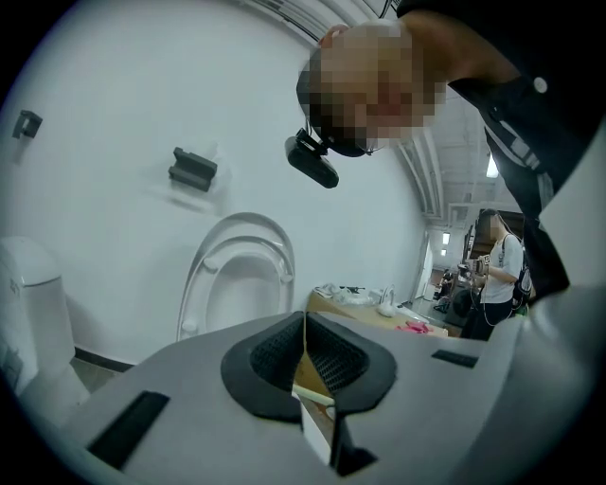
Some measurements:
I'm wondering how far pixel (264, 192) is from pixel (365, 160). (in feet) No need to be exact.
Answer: 3 feet
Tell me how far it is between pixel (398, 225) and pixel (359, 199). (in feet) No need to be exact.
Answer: 3 feet
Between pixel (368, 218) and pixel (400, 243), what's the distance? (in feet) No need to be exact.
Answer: 3 feet
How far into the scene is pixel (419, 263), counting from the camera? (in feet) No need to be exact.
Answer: 11 feet
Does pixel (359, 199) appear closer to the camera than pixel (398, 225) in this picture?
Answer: yes
